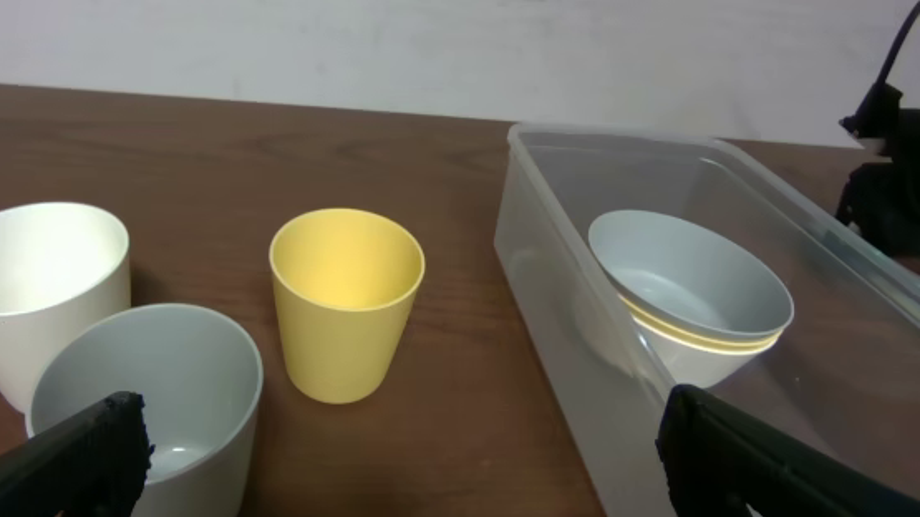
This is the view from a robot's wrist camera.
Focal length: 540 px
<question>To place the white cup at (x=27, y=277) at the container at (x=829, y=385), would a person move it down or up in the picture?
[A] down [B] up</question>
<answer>A</answer>
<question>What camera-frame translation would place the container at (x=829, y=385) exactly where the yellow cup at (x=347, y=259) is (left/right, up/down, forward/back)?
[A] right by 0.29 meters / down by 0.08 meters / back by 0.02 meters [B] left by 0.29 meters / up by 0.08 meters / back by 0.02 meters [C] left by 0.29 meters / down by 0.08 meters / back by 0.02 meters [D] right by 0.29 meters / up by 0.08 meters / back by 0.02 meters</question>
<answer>B</answer>
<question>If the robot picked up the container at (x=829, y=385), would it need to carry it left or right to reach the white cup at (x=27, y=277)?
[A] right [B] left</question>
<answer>B</answer>
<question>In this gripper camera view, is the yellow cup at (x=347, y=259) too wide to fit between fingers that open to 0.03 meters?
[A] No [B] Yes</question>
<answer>B</answer>
